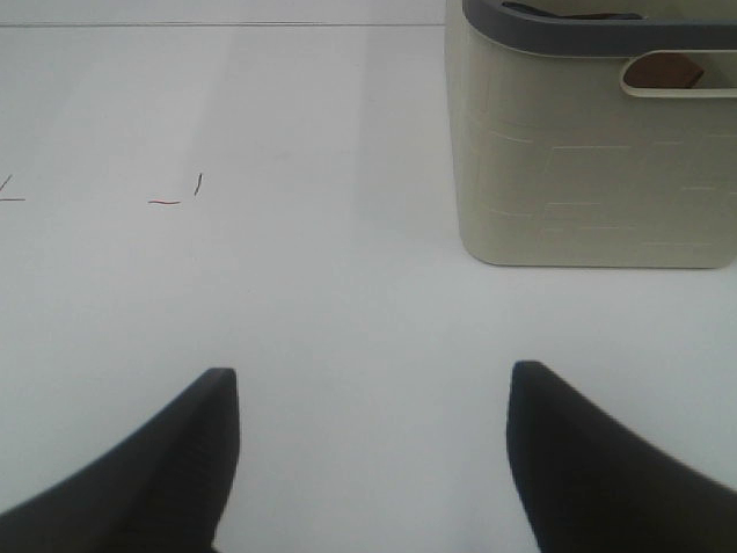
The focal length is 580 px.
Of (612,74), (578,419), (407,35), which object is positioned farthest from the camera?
(407,35)

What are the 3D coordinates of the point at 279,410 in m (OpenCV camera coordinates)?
(-0.058, 0.089, 0.387)

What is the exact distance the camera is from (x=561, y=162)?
36.4 cm

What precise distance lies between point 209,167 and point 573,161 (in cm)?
32.7

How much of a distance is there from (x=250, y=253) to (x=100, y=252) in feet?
0.401

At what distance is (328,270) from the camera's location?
458 mm

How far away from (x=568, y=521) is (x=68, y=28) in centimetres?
79.1

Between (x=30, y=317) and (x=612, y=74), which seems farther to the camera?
(x=30, y=317)

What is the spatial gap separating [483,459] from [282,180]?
29.6cm

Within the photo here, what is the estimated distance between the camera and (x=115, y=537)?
65mm

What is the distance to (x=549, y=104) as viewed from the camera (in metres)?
0.329

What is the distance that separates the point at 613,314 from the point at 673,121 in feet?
0.495

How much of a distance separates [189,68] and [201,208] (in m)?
0.220

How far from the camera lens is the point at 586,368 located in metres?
0.402

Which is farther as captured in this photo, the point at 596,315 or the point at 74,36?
the point at 74,36

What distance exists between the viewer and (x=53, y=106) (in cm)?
59.8

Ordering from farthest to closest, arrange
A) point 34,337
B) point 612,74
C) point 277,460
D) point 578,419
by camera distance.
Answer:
point 34,337, point 277,460, point 612,74, point 578,419

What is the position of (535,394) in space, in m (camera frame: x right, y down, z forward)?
(0.030, 0.021, 0.104)

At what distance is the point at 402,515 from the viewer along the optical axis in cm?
34.6

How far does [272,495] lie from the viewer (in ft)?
1.163

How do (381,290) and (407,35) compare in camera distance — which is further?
(407,35)

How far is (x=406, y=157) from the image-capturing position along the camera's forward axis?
0.539 m

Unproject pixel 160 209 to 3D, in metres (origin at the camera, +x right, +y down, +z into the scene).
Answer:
(-0.180, -0.058, 0.503)
